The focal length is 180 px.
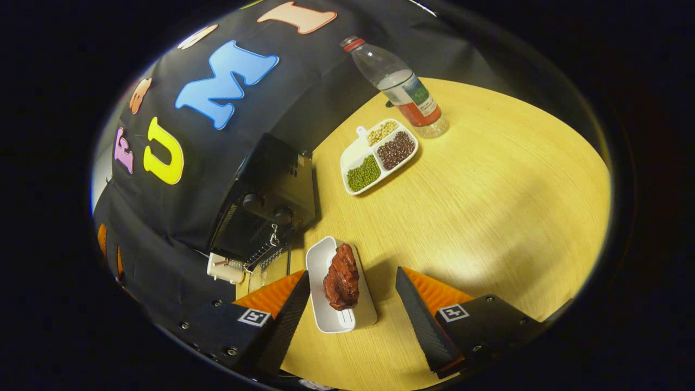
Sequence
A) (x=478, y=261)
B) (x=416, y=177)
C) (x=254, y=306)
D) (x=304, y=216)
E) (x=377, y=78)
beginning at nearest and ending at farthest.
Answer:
(x=254, y=306), (x=478, y=261), (x=377, y=78), (x=416, y=177), (x=304, y=216)

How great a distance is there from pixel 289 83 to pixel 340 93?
159 mm

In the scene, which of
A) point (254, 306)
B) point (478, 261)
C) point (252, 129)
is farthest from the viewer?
point (252, 129)

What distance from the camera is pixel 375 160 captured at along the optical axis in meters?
0.282

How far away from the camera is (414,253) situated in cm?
17.8

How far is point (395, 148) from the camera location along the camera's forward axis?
26.2 centimetres

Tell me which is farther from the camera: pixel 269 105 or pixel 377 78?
pixel 269 105

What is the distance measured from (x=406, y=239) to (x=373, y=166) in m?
0.147

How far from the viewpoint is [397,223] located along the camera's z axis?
214 mm

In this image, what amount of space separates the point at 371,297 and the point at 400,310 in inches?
1.73

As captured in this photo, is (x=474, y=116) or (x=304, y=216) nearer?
(x=474, y=116)

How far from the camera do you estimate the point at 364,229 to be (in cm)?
25.0

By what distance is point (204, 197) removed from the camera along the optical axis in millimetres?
582

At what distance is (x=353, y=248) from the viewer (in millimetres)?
236

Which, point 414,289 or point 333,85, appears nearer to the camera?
point 414,289

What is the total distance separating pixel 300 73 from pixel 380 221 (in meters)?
0.499

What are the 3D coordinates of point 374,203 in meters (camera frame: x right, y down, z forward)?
(0.040, 0.008, 0.260)

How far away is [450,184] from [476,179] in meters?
0.035

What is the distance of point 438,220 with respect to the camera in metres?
0.176

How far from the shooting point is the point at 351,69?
372 millimetres

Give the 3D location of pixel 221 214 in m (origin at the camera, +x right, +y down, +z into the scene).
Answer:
(-0.256, 0.034, 0.283)

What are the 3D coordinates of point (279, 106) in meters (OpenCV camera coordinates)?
(-0.208, -0.318, 0.426)

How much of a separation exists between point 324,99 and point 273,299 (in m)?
0.543
